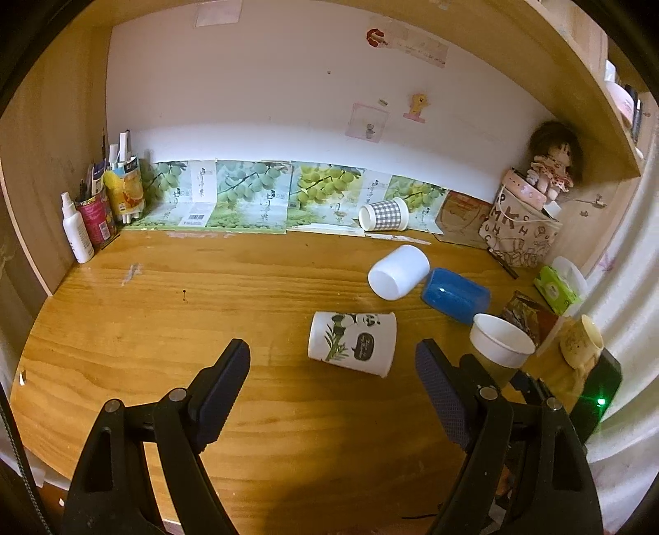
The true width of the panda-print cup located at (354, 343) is 5.8 cm.
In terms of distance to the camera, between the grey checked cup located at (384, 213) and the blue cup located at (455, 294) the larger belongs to the grey checked cup.
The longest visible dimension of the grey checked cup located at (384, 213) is 10.2 cm.
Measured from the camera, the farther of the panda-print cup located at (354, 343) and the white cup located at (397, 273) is the white cup.
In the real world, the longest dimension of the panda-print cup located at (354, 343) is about 8.4 cm.
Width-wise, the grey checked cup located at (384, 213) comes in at 6.1 cm.
